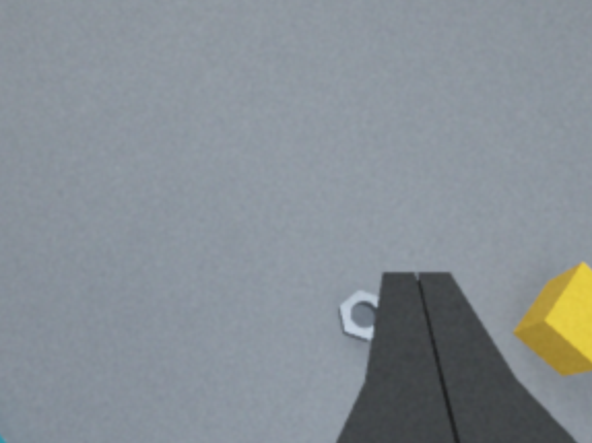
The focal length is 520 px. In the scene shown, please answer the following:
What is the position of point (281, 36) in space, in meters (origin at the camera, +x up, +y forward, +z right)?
(0.140, 0.379, -0.013)

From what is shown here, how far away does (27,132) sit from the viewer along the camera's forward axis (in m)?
0.35

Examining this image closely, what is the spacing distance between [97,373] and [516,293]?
10.51 inches

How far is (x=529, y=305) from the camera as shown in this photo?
0.31 metres

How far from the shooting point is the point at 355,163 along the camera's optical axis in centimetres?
34.2

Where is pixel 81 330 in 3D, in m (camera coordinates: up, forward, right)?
(-0.067, 0.299, -0.133)

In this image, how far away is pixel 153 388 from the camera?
0.948 feet

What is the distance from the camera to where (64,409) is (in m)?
0.28

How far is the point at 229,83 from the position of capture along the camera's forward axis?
0.36 metres

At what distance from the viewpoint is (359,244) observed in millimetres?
323

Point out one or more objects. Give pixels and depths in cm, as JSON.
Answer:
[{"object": "block", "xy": [574, 322], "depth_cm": 25.9}, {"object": "nut", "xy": [347, 320], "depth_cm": 29.2}]

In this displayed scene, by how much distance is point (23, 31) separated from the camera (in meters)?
0.38
